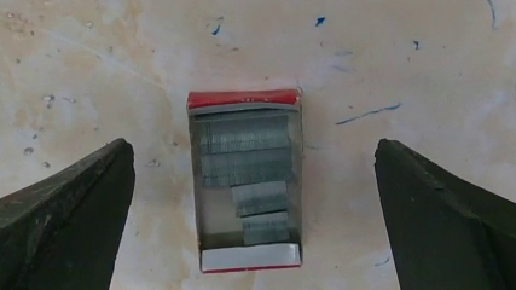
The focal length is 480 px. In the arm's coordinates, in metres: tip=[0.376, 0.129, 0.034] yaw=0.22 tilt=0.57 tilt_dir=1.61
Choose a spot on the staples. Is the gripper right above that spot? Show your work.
Staples: pixel (245, 169)
Where the gripper would land: (252, 133)
Offset right in the image ≈ -0.002 m
Offset up in the image ≈ -0.014 m
Image right, in the arm's axes = (cos(yaw), sin(yaw)) = (cos(0.22), sin(0.22)) = (0.976, 0.218)
Image up, in the arm's axes = (-sin(yaw), cos(yaw)) = (-0.218, 0.976)
Move = offset right × image right + offset up × image up = -0.002 × (0.976, 0.218) + (-0.014) × (-0.218, 0.976) = (0.001, -0.014) m
Target = tip + move = (0.376, 0.129) + (0.001, -0.014) = (0.377, 0.115) m
Length of the move = √(0.001² + (-0.014)²) = 0.014 m
Lined up (within 0.02 m)? 0.014 < 0.02, so yes
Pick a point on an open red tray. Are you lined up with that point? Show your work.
Open red tray: pixel (243, 97)
Where the gripper would land: (252, 133)
Offset right in the image ≈ -0.003 m
Offset up in the image ≈ 0.013 m
Image right, in the arm's axes = (cos(yaw), sin(yaw)) = (cos(0.22), sin(0.22)) = (0.976, 0.218)
Image up, in the arm's axes = (-sin(yaw), cos(yaw)) = (-0.218, 0.976)
Move = offset right × image right + offset up × image up = -0.003 × (0.976, 0.218) + 0.013 × (-0.218, 0.976) = (-0.006, 0.012) m
Target = tip + move = (0.376, 0.129) + (-0.006, 0.012) = (0.370, 0.141) m
Length of the move = √((-0.006)² + 0.012²) = 0.013 m
Lined up (within 0.02 m)? 0.013 < 0.02, so yes
